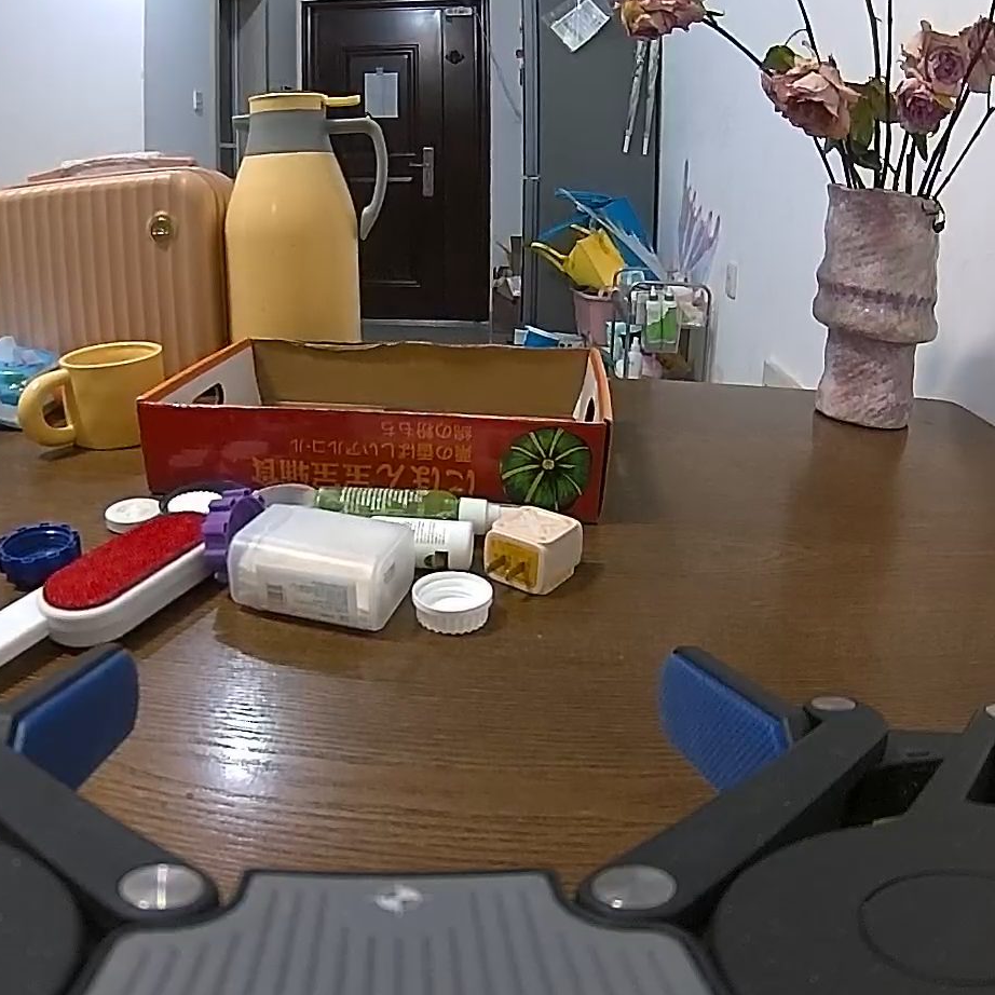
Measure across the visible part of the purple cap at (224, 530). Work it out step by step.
True span ≈ 4.6 cm
Endpoints: (208, 563), (246, 489)
Span in the image = sqrt((246 - 208)^2 + (563 - 489)^2) = 83 px
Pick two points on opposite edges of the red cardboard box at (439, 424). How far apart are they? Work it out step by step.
True span ≈ 32.2 cm
Endpoints: (138, 404), (609, 436)
Span in the image = sqrt((609 - 138)^2 + (436 - 404)^2) = 472 px
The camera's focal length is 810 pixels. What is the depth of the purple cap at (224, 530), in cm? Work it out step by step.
Distance = focal length * true span / span in the image = 810 * 4.6 / 83 = 44.9 cm
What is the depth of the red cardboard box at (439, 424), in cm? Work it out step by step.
Distance = focal length * true span / span in the image = 810 * 32.2 / 472 = 55.3 cm
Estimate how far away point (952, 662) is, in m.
0.34
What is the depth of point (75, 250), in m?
0.78
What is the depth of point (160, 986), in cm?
4.3
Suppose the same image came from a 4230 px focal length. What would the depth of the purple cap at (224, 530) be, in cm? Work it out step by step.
Distance = focal length * true span / span in the image = 4230 * 4.6 / 83 = 234.4 cm
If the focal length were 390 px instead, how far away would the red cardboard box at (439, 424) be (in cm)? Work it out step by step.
Distance = focal length * true span / span in the image = 390 * 32.2 / 472 = 26.6 cm
